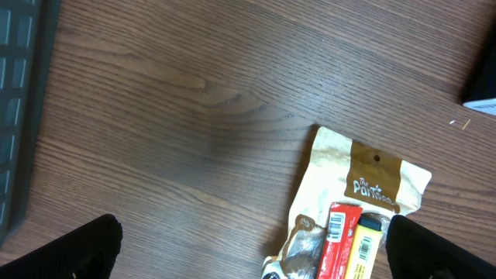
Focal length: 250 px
The gap from the gripper tips to the snack bag at (357,175) is around 0.203m.
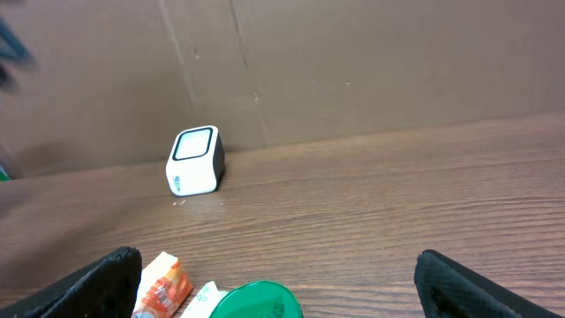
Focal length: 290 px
The gap from the gripper tips to the orange packet is around 0.246m.
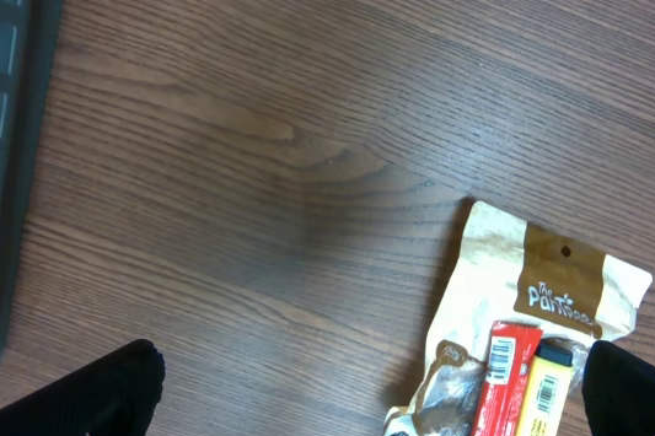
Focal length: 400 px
The gap from the gripper tips to the snack bag at (533,278) is around 0.200m.
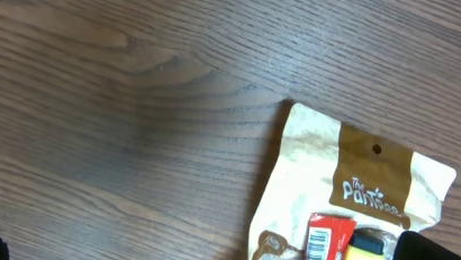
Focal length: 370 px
The gap from the gripper tips to the snack bag at (350,176) is around 0.204m.
